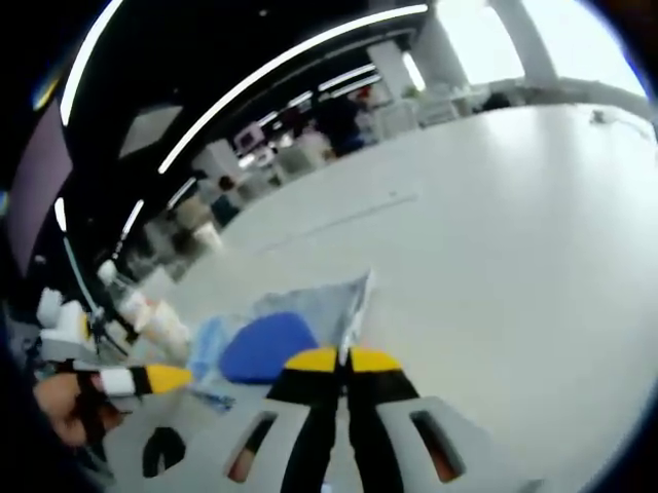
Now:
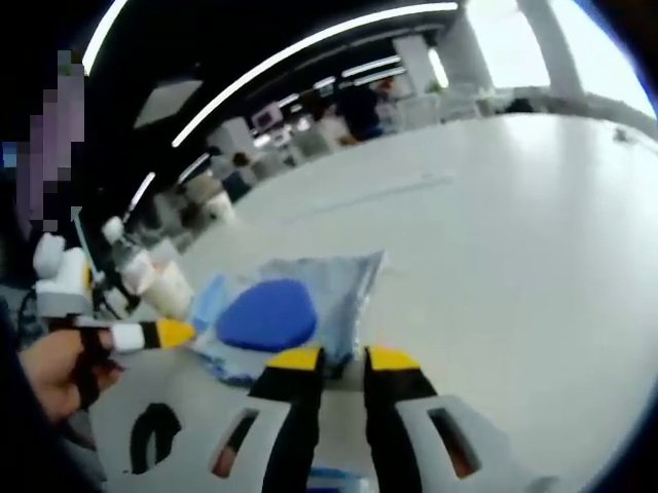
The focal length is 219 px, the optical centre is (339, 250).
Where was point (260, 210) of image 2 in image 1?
[246, 237]
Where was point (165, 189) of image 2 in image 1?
[155, 216]
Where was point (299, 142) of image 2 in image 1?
[283, 159]
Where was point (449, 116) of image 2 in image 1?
[427, 119]
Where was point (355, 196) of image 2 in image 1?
[331, 221]
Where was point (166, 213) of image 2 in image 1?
[158, 239]
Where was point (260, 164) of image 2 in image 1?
[245, 186]
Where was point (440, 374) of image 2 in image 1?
hidden
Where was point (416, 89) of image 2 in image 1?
[393, 96]
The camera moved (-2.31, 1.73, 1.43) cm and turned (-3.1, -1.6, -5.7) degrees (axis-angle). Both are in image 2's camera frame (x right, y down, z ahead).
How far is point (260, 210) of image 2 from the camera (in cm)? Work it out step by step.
Same point in image 1: (246, 237)
Lens distortion: too large to triangulate
Estimated depth ≈ 53.8 cm
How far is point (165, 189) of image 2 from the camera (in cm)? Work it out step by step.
Same point in image 1: (155, 216)
Lens distortion: too large to triangulate
Estimated depth ≈ 326.7 cm
